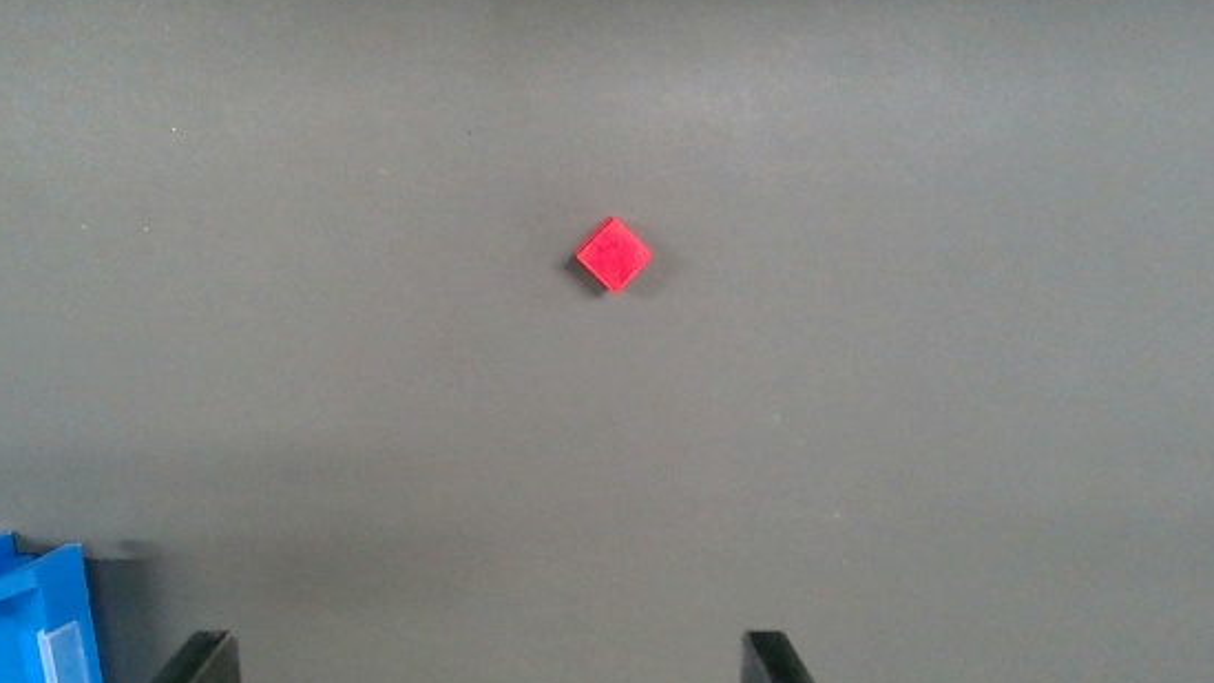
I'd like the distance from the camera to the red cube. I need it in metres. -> 0.565 metres
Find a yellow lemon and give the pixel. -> no yellow lemon in view
